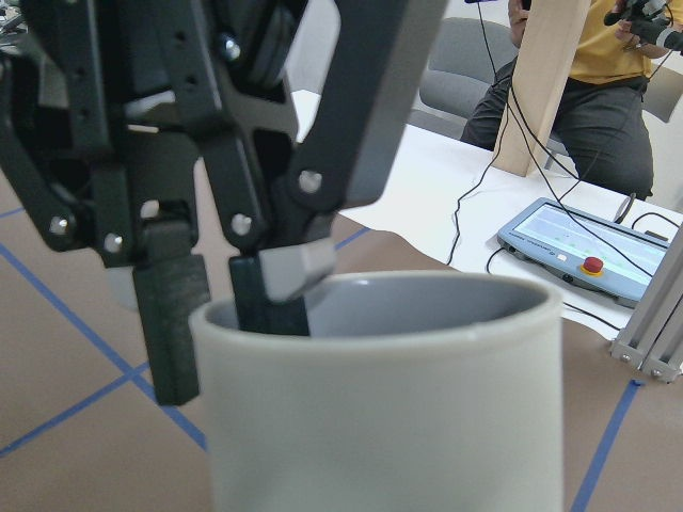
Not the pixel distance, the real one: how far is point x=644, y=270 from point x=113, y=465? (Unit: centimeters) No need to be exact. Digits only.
84
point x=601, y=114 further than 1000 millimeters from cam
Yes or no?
yes
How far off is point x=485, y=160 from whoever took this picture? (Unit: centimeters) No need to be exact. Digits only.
128
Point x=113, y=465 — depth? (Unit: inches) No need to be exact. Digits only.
17
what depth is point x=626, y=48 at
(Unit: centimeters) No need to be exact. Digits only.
138
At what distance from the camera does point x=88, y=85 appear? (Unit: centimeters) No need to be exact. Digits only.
12
